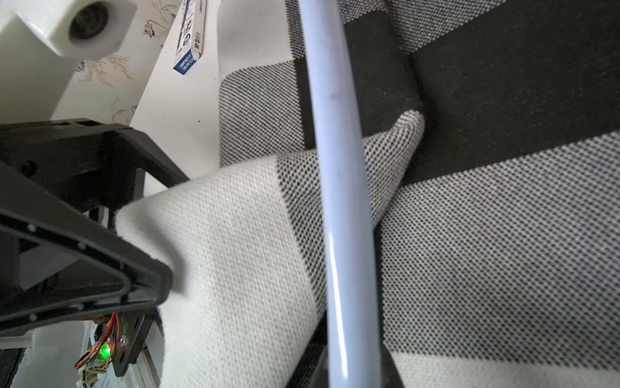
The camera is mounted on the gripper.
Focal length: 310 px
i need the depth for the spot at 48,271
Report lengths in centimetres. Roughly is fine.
14 centimetres.

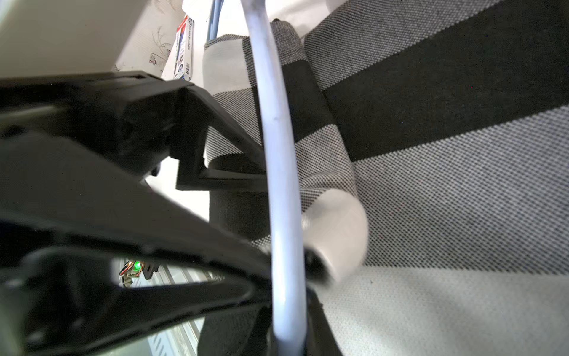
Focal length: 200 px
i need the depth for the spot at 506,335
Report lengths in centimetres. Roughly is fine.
10 centimetres.

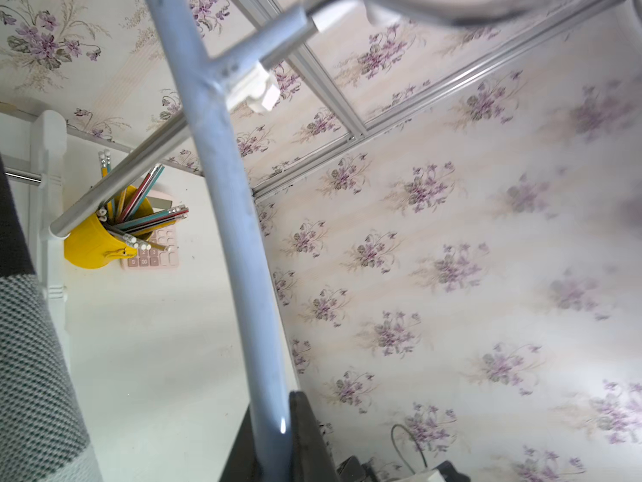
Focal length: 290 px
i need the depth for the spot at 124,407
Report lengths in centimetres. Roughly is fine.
40 centimetres.

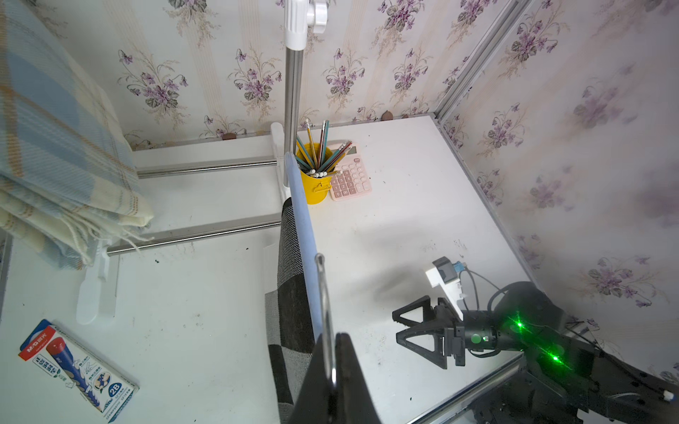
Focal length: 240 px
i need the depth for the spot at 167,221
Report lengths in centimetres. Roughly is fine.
52 centimetres.

